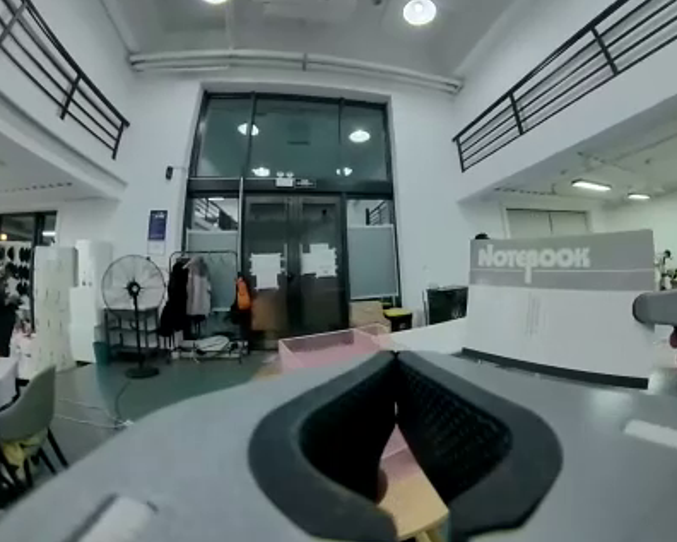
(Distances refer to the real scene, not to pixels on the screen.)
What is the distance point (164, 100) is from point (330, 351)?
4915mm

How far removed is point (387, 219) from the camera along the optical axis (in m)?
4.26

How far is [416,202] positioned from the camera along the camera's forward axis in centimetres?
404.1

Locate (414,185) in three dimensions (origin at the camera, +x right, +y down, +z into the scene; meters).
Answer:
(1.259, -1.436, 4.040)

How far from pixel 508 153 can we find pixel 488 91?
1357mm

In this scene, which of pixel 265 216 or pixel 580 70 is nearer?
pixel 580 70

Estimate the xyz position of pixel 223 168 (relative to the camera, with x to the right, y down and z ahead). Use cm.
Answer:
(-190.8, -157.9, 389.7)

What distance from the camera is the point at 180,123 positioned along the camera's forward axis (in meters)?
3.49

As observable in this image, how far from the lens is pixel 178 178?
351.1cm

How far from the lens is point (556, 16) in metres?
1.51

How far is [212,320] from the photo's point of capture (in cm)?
379.8

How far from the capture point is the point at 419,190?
4045 millimetres

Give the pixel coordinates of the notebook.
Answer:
(565, 308)

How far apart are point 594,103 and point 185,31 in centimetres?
624.3

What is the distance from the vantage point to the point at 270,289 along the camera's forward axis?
3926 mm

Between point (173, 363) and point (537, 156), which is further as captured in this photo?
point (173, 363)

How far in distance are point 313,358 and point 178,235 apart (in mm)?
3752
